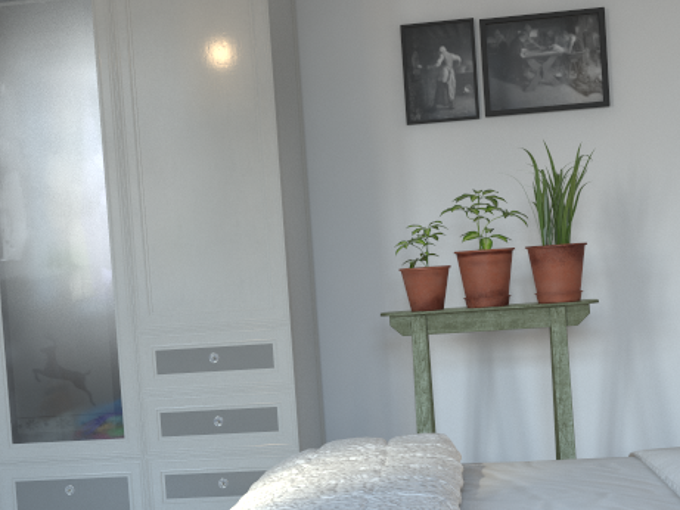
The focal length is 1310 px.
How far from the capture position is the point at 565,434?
13.0 ft

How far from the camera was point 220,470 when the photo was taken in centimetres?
391

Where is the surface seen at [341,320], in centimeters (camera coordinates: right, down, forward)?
(0, 23, 461)

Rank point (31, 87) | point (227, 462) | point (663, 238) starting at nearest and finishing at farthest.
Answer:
point (227, 462)
point (663, 238)
point (31, 87)

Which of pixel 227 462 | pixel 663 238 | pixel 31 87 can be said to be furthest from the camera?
pixel 31 87

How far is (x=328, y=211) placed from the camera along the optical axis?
4614mm

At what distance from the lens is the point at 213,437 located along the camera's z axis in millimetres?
3910

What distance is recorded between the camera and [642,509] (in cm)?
197

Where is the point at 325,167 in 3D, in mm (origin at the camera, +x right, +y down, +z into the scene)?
(-53, -306, 4615)

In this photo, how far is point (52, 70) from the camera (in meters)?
6.94

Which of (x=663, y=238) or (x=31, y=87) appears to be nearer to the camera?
(x=663, y=238)

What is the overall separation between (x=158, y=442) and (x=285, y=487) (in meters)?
1.90

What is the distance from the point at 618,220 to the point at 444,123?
0.68m

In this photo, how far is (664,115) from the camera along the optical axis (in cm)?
449

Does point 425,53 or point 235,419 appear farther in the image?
point 425,53

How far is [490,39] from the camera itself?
179 inches

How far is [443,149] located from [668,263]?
85 cm

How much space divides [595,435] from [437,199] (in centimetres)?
98

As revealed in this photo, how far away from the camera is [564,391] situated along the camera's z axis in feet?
13.1

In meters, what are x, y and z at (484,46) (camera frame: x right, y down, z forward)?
(0.49, -0.71, 4.52)

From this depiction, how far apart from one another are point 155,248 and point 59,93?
3.01 metres

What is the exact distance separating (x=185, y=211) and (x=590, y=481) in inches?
77.7

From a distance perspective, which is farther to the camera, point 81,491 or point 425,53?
point 425,53
